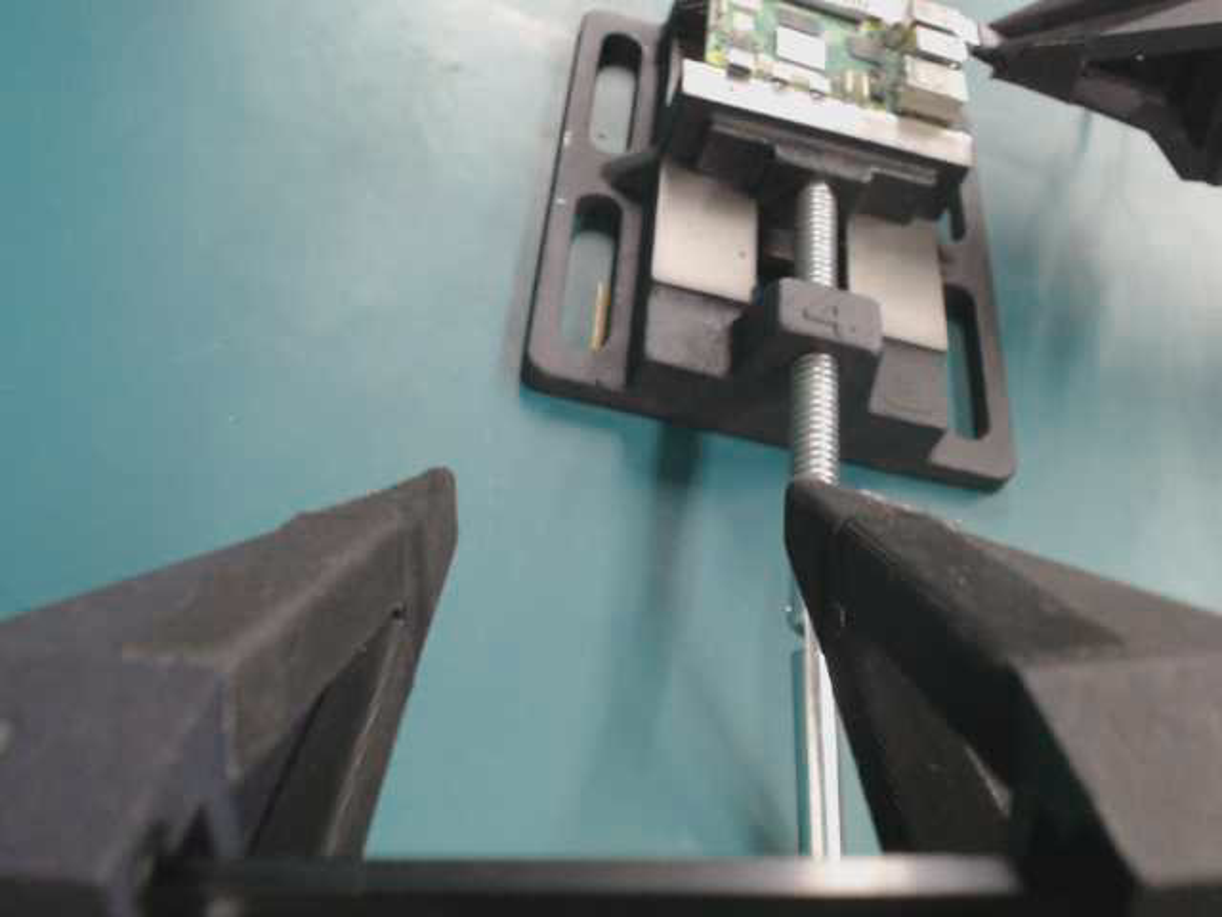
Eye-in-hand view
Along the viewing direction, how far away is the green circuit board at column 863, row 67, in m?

Approximately 0.43m.

